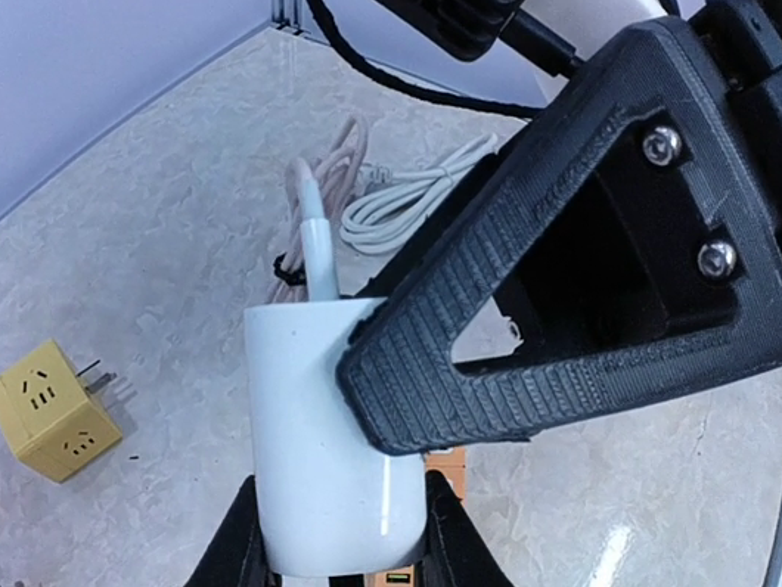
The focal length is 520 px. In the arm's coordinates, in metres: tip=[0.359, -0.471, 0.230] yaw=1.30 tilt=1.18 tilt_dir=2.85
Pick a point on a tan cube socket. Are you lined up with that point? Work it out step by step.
Tan cube socket: pixel (58, 428)
Spot straight below the gripper: (342, 495)
Gap right in the image ~ -0.153 m
Gap up in the image ~ 0.064 m
Image right, in the arm's axes = (cos(yaw), sin(yaw)) = (cos(1.30), sin(1.30)) = (0.267, 0.964)
Image up, in the arm's axes = (-sin(yaw), cos(yaw)) = (-0.964, 0.267)
Move = gap right * image right + gap up * image up = -0.153 * (0.267, 0.964) + 0.064 * (-0.964, 0.267) = (-0.103, -0.130) m
New position = tip + move = (0.359, -0.471) + (-0.103, -0.130) = (0.256, -0.601) m
Distance to move = sqrt((-0.103)**2 + (-0.130)**2) = 0.166 m
Lined up (within 0.02 m)? 0.166 >= 0.02, so no
